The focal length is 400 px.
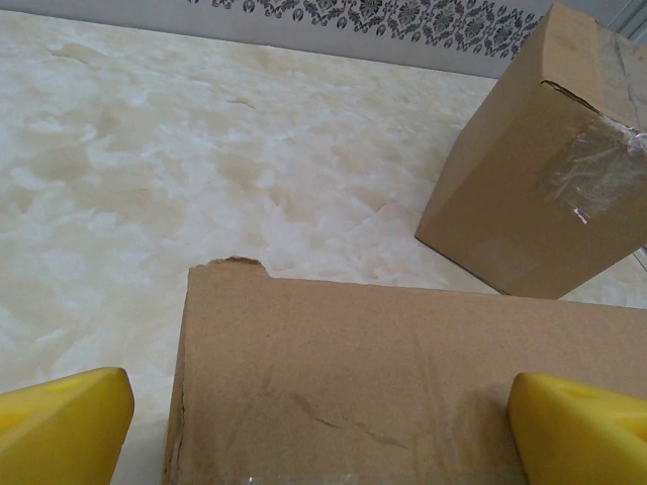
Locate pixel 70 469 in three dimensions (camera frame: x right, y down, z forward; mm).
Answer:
(-46, 42, 73)

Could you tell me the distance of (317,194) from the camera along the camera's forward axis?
1.182 ft

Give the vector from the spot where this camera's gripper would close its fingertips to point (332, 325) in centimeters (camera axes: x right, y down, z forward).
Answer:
(0.3, -1.5, 0.4)

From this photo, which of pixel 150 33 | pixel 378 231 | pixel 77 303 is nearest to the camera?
pixel 77 303

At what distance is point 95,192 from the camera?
0.286m

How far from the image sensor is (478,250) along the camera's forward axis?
0.342 metres

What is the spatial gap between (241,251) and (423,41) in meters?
0.441

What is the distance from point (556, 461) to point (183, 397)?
7.5cm

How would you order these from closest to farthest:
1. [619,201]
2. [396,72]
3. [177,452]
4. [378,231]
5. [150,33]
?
[177,452]
[619,201]
[378,231]
[150,33]
[396,72]

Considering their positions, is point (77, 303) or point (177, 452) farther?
point (77, 303)

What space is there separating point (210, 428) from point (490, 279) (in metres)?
0.330

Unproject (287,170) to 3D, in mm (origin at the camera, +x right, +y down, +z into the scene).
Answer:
(-27, -69, 366)

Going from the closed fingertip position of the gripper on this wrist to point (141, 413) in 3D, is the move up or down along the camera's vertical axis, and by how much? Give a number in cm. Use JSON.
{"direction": "down", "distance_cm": 5.7}

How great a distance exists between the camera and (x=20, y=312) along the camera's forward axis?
0.225m

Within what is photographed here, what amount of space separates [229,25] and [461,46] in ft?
1.134

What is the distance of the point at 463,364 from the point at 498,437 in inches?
0.70

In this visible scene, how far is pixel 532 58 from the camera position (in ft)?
1.015

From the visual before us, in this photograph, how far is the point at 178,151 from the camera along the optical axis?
0.335 metres

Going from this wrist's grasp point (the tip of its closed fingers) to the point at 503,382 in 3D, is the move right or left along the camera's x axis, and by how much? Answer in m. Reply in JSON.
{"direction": "right", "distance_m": 0.047}

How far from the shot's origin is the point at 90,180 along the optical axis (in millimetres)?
291

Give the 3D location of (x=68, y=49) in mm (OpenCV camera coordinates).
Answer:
(-230, -183, 364)

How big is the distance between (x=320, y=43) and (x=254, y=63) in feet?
0.351

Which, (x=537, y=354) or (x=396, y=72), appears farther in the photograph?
(x=396, y=72)

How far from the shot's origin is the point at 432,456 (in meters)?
0.085

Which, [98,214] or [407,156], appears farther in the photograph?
[407,156]

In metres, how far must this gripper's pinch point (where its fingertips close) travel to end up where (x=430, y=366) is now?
0.028

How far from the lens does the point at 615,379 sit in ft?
0.368
